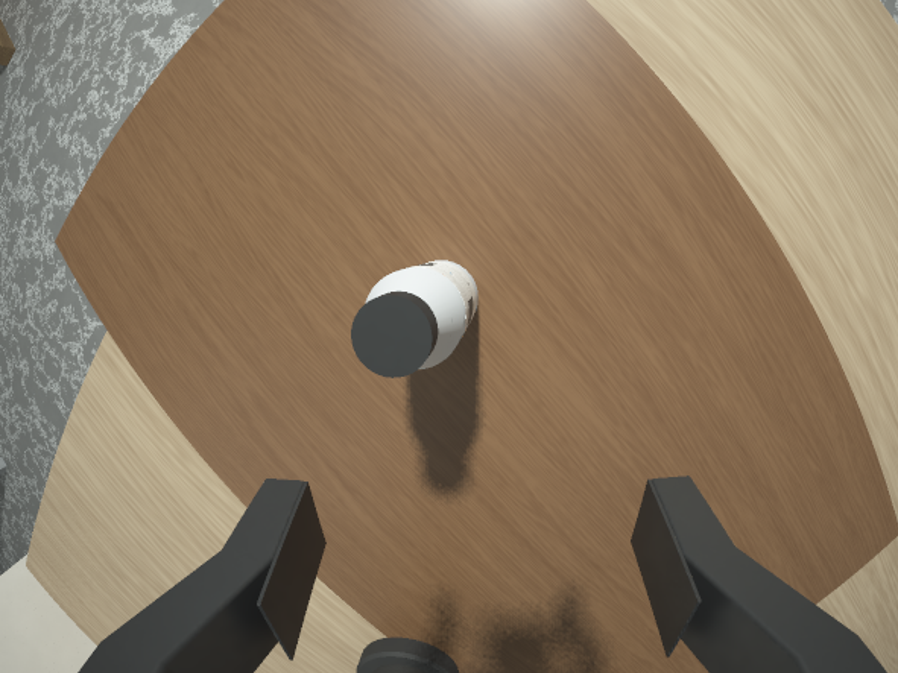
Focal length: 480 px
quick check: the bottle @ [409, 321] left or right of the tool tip Left.
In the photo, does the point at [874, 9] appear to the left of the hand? No.
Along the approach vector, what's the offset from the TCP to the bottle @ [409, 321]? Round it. 8 centimetres.
